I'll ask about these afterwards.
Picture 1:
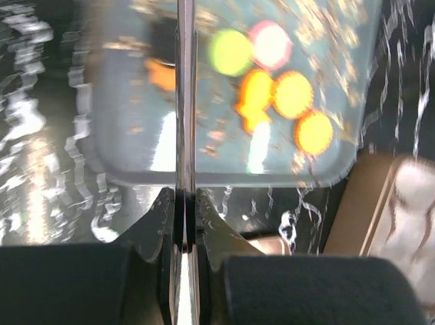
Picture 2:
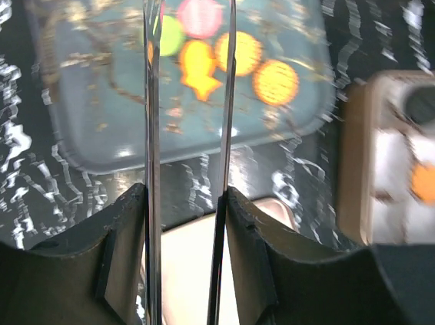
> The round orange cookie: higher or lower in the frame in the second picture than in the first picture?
Higher
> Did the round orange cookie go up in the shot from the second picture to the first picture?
No
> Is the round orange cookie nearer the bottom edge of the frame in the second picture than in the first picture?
No
